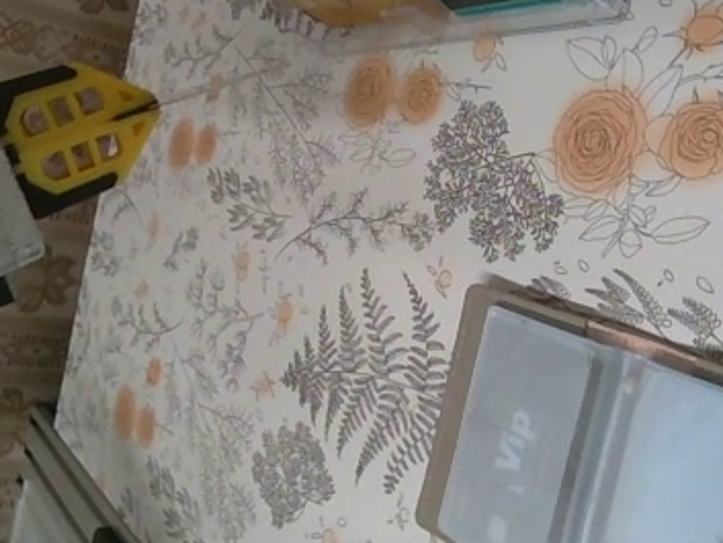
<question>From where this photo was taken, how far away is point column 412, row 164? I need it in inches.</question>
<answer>14.7</answer>
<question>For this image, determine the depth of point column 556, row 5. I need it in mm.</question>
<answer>314</answer>
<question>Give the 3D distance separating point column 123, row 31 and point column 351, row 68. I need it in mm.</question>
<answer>402</answer>
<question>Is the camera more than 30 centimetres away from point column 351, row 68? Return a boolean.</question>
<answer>True</answer>
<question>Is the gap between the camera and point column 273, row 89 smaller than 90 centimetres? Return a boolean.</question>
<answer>True</answer>
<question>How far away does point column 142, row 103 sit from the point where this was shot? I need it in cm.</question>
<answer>31.9</answer>
